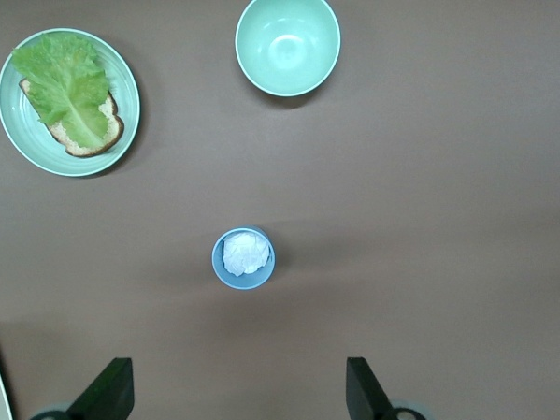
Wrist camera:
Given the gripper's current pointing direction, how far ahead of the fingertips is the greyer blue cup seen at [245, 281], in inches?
13.2 inches
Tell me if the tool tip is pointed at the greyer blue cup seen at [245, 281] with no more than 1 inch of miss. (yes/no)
no
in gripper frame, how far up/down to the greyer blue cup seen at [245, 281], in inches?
1.6 inches down
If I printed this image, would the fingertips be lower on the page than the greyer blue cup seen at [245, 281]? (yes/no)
yes
